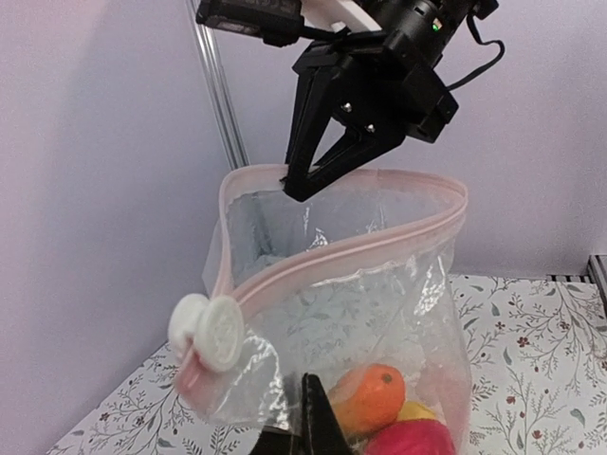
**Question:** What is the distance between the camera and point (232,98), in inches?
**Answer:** roughly 26.1 in

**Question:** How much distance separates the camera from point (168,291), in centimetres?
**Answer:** roughly 56.9 cm

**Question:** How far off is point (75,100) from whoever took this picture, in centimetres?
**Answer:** roughly 39.8 cm

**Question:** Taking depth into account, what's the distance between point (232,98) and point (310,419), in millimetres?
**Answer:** roughly 692 mm

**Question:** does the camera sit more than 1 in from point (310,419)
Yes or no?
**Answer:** yes

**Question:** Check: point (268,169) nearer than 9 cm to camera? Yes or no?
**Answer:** no

